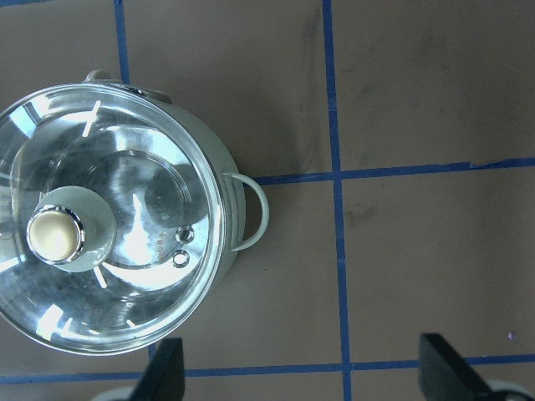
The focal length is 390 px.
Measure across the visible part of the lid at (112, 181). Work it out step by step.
Actual size ≈ 24.0 cm
Edge pixels: (112, 86), (112, 352)
Size in pixels = 352 − 86 = 266 px
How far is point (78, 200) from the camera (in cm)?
29.7
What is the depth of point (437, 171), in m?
0.449
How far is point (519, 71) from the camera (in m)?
0.432
